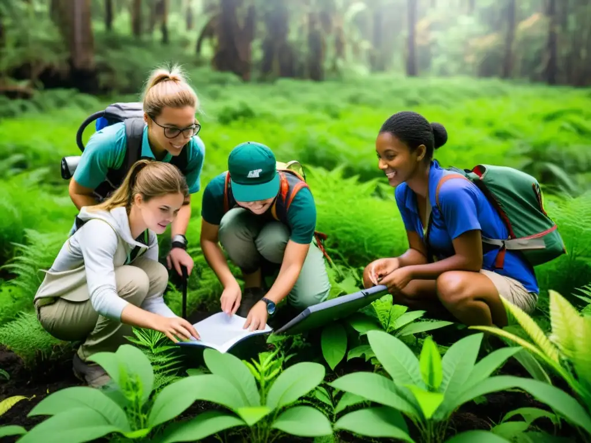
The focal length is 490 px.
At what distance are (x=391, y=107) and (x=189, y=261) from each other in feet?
28.6

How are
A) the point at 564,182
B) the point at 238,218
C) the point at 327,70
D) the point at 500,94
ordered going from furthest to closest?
the point at 327,70 > the point at 500,94 > the point at 564,182 > the point at 238,218

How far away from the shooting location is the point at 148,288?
2.54 metres

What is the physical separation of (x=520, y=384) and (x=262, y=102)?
8933 millimetres

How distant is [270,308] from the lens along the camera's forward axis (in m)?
2.58

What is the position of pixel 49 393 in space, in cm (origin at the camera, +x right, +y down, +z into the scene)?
(-122, 85, 246)

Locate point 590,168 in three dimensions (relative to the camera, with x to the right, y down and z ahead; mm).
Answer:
(3833, -687, 6426)

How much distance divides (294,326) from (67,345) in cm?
140

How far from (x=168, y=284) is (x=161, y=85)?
147cm

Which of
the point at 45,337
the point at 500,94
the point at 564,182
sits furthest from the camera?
the point at 500,94

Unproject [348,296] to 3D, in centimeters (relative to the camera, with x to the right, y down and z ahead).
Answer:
(24, 35, 229)

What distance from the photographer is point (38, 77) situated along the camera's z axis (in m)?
10.1

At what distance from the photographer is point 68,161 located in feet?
9.96

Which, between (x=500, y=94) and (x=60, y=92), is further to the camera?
(x=500, y=94)

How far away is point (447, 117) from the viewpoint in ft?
29.2

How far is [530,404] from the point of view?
7.68 feet

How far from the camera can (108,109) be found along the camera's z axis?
117 inches

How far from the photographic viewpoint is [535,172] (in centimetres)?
625

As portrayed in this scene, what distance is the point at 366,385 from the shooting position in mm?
1743

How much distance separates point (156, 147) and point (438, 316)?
191 centimetres

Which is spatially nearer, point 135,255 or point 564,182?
point 135,255

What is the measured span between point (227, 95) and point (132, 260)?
861 centimetres

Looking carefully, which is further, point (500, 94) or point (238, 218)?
point (500, 94)
